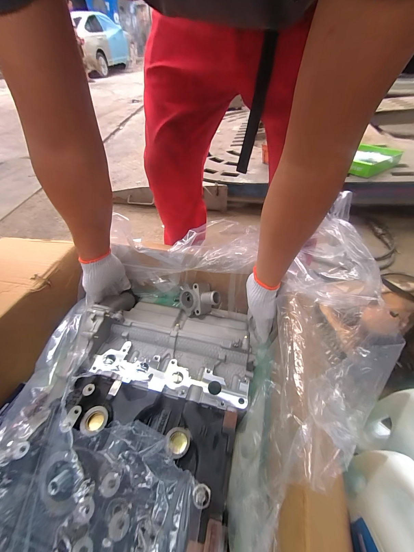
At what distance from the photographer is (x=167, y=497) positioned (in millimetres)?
290

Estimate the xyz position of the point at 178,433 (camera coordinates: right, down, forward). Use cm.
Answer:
(-4.8, 26.4, 37.6)

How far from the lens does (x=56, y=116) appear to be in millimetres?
257

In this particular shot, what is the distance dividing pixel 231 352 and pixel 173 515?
25.2 centimetres

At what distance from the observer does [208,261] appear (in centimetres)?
49.7

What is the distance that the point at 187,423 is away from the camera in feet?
1.28

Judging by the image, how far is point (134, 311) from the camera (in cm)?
55.2

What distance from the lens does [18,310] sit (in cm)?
44.5

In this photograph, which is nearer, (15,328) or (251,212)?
(15,328)

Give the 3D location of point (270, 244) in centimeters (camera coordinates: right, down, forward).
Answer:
(10.3, -5.2, 36.5)

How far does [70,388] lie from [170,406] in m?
0.18

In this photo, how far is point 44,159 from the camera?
0.30 meters

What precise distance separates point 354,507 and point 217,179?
4.206 feet

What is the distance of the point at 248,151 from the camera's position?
462 millimetres

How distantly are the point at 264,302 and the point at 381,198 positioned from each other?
4.197ft

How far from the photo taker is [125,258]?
21.58 inches

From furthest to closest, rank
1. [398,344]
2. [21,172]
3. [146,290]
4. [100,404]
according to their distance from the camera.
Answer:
[21,172] > [146,290] > [100,404] > [398,344]

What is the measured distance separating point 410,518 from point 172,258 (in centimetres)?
54.0

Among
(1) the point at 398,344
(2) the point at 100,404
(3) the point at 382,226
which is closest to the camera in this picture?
(1) the point at 398,344

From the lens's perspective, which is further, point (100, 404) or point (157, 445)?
point (100, 404)

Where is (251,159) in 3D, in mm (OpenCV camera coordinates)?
(290, -752, 1445)

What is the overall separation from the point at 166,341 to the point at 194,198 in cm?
39.2

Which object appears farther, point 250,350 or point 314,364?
point 250,350
